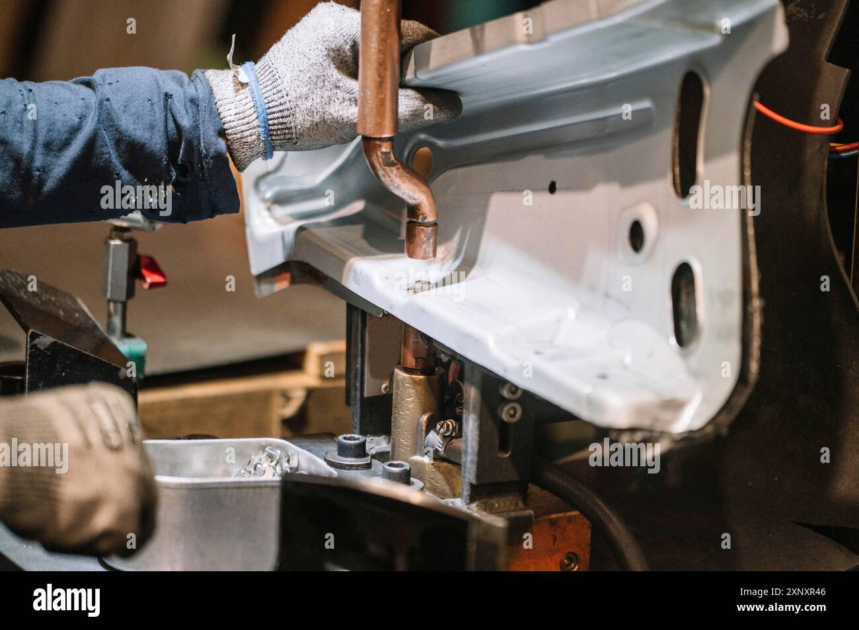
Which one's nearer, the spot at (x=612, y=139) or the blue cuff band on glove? The spot at (x=612, y=139).
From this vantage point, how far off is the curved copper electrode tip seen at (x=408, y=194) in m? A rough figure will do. About 1.01 m.
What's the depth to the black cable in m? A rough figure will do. About 0.99 m.
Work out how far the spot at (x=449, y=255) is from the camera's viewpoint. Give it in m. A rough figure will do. About 1.09 m.
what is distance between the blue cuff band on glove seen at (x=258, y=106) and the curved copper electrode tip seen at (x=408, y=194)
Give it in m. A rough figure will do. About 0.17 m.
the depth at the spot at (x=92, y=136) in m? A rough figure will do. About 1.04 m.
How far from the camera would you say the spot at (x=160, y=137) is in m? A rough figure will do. About 1.05 m.
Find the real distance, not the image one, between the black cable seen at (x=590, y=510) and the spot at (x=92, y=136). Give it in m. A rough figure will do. About 0.54 m.
